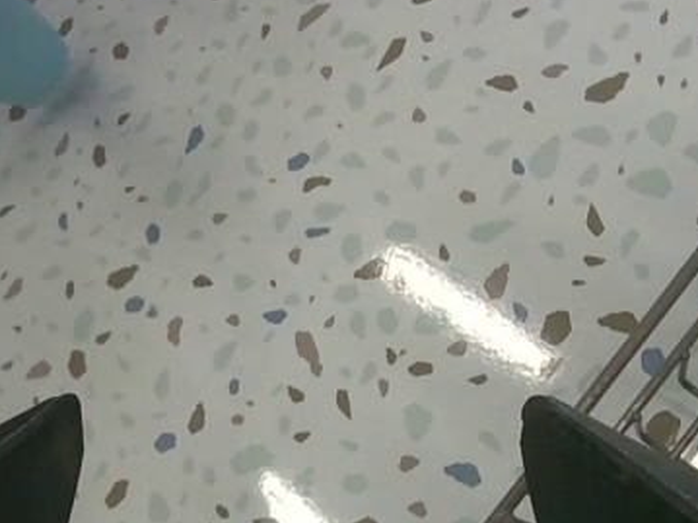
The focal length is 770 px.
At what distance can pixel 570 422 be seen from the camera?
125mm

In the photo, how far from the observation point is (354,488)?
0.405 m

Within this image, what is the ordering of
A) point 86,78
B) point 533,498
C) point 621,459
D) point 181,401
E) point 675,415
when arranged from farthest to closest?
point 86,78 > point 181,401 > point 675,415 > point 533,498 > point 621,459

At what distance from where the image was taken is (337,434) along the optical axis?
1.378 feet

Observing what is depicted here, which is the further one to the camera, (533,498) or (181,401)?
(181,401)

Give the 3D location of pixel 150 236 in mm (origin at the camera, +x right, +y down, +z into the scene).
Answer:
(-137, -17, 523)

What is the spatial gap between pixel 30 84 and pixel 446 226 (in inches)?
12.49

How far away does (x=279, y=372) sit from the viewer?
1.470ft

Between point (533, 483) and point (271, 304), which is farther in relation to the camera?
point (271, 304)

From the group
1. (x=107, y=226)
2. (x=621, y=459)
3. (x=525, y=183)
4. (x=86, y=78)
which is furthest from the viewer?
(x=86, y=78)

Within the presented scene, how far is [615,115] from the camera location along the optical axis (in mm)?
428

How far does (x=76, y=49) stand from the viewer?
0.625 m

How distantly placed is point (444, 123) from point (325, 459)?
209 mm

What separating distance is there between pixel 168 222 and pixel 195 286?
0.186 feet

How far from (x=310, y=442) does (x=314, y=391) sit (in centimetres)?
2.9

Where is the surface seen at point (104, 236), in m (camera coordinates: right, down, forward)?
(-0.175, -0.018, 0.541)

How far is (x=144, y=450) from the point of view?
0.463 meters

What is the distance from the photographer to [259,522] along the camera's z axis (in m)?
0.418

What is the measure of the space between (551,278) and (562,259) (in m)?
0.012

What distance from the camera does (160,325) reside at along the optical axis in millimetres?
493

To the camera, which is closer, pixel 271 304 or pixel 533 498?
pixel 533 498

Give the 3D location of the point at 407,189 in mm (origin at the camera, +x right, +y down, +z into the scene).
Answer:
(34, -42, 460)

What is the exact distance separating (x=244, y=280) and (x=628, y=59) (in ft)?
0.839
